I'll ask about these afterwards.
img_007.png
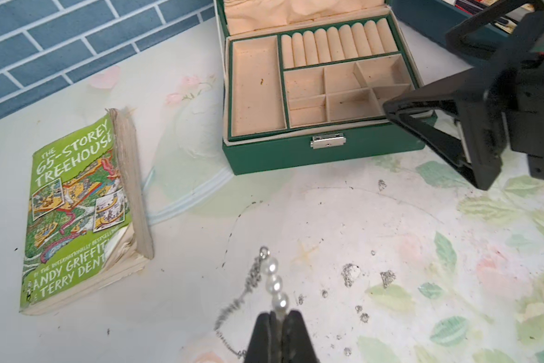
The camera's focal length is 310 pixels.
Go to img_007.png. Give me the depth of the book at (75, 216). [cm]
35.1 cm
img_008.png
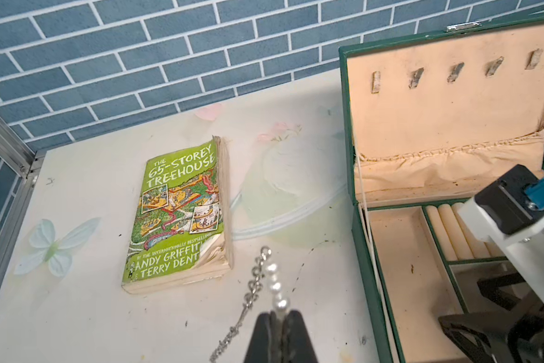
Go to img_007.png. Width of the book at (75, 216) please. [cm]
13.7 cm
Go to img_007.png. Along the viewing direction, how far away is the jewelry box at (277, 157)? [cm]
36.2 cm
